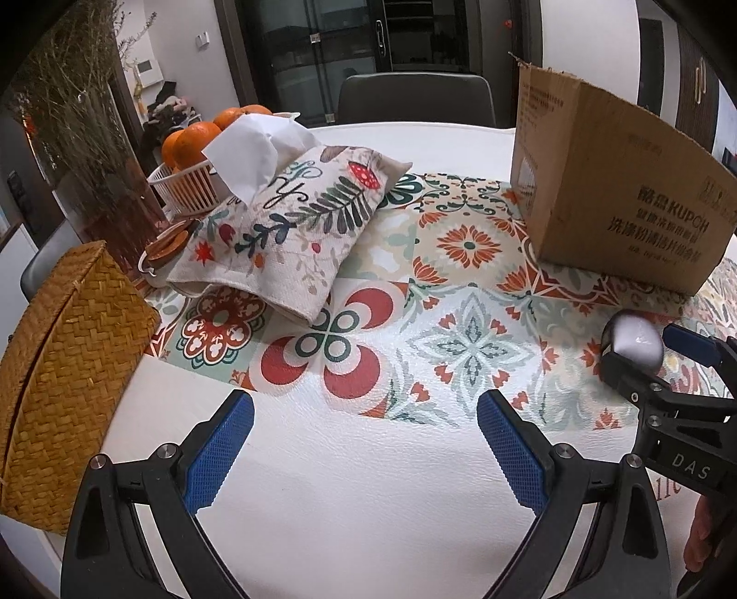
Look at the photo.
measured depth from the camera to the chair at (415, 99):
19.9 inches
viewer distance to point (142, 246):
10.3 inches
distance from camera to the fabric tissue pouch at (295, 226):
6.7 inches
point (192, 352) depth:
7.3 inches
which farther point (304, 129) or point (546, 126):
Point (304, 129)
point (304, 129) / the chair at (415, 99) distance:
18.5 inches
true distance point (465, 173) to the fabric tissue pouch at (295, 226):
9.8 inches
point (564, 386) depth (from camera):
5.3 inches
